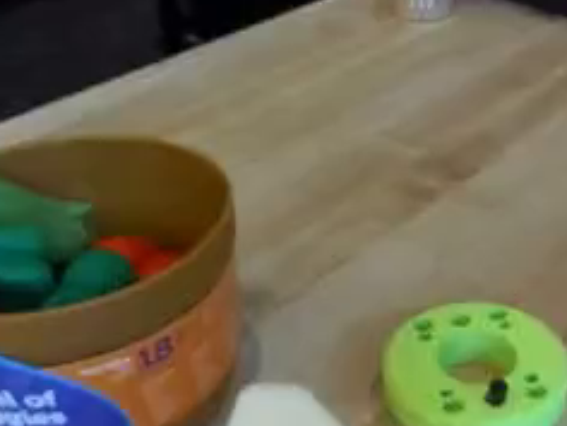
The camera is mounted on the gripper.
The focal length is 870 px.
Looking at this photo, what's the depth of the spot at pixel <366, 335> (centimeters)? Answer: About 45.0 cm from the camera.
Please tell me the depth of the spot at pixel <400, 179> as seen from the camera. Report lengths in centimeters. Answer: 58.7 cm.
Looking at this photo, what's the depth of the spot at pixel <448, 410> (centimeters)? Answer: Depth: 37.3 cm.
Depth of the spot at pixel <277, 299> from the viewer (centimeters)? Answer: It's 48.4 cm away.
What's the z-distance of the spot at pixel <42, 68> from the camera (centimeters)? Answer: Roughly 307.3 cm from the viewpoint.
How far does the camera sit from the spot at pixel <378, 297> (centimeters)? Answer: 47.8 cm or so.
